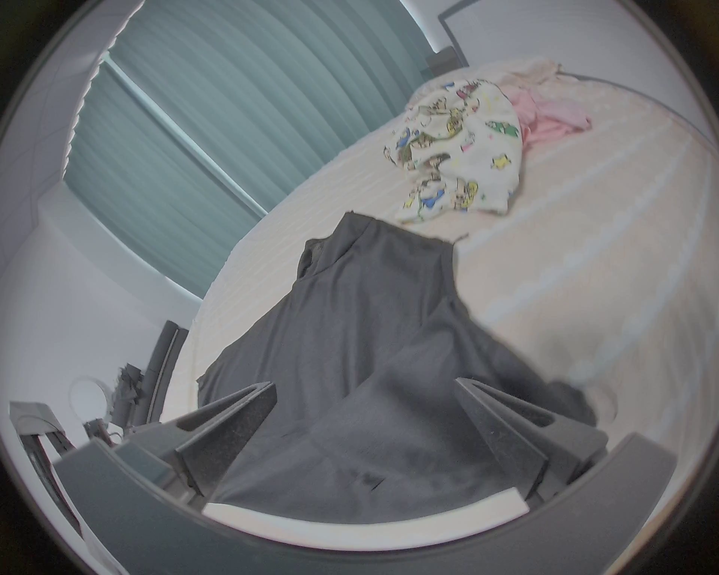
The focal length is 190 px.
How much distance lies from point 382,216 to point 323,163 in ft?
4.328

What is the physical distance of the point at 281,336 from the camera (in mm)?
284

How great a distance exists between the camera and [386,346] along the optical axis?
0.580ft

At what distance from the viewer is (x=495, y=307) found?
0.141m

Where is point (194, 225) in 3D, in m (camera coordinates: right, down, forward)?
(-1.526, -0.578, 1.427)

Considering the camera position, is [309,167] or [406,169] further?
[309,167]

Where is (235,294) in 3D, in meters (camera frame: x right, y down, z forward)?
(-0.413, 0.023, 0.587)

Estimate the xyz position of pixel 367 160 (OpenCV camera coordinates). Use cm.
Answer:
(3.1, -42.8, 58.1)

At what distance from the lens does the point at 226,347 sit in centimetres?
36.7

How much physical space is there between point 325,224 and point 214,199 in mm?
1563

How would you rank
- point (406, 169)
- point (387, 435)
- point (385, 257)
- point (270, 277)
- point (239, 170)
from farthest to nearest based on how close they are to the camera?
point (239, 170) → point (270, 277) → point (406, 169) → point (385, 257) → point (387, 435)

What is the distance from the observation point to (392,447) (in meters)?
0.120

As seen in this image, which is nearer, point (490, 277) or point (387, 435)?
point (387, 435)

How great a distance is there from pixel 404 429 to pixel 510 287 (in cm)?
14.3

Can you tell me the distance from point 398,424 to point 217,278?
134.3 centimetres

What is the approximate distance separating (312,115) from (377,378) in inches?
61.96

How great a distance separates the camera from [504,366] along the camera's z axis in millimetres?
106

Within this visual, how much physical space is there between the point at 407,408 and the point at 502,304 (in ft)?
0.370

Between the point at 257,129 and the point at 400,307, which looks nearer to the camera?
the point at 400,307

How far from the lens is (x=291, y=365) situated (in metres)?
0.236

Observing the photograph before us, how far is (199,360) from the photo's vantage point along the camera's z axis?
49.7 cm

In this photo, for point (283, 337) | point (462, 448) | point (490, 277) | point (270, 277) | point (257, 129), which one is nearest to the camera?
point (462, 448)

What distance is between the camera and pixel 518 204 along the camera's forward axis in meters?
0.172
